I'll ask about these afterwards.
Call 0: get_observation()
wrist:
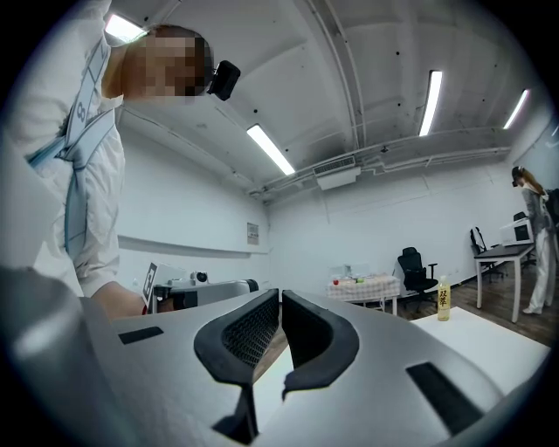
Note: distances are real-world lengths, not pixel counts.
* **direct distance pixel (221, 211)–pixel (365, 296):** 2.92 metres
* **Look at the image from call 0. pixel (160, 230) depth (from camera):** 1.55 metres
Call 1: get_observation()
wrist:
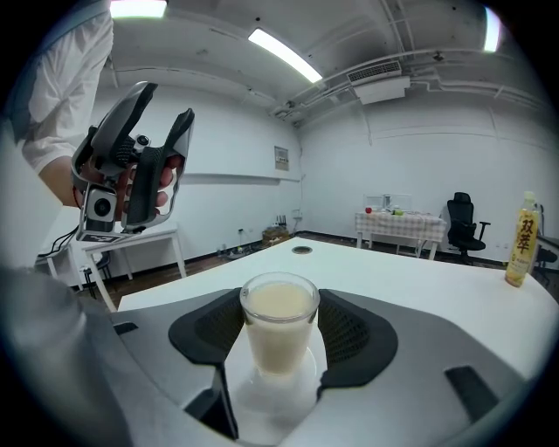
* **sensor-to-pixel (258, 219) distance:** 2.76 metres
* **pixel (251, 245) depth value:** 2.67 metres
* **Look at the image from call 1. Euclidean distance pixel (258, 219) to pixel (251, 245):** 0.57 metres
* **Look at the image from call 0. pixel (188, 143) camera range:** 1.68 metres
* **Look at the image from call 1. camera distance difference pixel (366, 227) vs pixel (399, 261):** 1.17 metres
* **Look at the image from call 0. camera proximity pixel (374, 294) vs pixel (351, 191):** Pixel (374, 294)
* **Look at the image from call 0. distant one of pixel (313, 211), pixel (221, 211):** Pixel (313, 211)
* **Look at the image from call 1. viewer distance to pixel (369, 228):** 1.43 metres
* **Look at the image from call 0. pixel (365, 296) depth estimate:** 1.47 metres
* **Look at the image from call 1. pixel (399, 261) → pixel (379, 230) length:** 1.34 metres
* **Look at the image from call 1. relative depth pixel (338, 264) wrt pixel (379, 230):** -1.01 metres
